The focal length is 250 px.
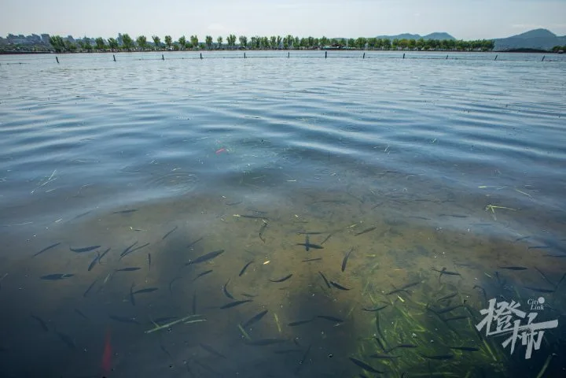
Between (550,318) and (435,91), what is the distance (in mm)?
18672

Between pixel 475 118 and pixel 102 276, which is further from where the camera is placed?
pixel 475 118

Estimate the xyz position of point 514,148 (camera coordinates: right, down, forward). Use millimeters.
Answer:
(6753, -1181, 7387)

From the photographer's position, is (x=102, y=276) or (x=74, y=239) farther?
(x=74, y=239)

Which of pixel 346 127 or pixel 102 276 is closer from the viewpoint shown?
pixel 102 276

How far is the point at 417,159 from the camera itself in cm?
662

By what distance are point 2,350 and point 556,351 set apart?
5139 millimetres

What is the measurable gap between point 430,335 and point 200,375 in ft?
7.38

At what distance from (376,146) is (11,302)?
25.6 feet

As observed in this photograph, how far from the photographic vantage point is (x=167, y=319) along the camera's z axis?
2660 millimetres

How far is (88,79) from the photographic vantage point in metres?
25.0

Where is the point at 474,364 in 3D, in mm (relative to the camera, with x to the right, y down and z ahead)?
(1746, 1596, 2311)

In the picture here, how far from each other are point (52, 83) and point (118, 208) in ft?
85.4

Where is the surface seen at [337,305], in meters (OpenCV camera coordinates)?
(0.62, 1.31, 2.86)

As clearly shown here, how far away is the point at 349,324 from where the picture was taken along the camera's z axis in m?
2.64

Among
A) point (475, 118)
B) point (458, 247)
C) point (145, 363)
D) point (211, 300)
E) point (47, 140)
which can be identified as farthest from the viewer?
point (475, 118)

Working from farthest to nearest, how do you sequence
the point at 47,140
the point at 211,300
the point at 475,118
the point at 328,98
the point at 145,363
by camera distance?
the point at 328,98 → the point at 475,118 → the point at 47,140 → the point at 211,300 → the point at 145,363

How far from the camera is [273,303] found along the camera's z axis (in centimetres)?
287

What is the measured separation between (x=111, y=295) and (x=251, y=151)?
4.92 meters

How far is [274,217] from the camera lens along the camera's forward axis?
14.3 ft

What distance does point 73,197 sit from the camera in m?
4.86

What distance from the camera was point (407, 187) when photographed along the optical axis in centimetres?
525

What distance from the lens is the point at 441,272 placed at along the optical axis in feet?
10.7
